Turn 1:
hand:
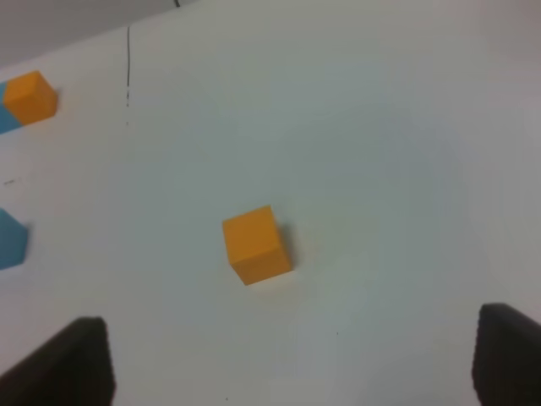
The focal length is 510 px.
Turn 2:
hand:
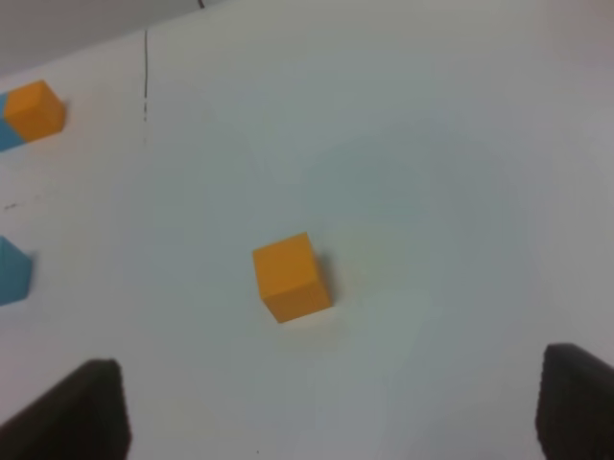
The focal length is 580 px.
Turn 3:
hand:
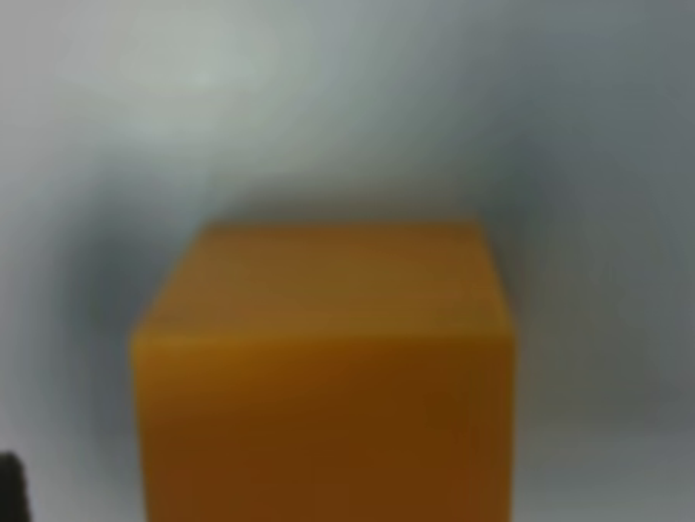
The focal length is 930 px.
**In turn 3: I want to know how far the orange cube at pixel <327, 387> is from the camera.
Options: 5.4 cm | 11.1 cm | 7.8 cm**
11.1 cm

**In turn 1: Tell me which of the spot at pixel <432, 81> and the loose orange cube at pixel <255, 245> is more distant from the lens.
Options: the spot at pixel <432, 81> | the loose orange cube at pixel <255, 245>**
the spot at pixel <432, 81>

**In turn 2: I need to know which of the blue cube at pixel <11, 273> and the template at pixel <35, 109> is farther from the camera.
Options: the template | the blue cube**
the template

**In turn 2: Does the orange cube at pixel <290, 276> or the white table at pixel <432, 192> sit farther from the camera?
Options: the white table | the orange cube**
the white table

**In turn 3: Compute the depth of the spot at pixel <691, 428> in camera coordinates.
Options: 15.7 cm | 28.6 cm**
15.7 cm

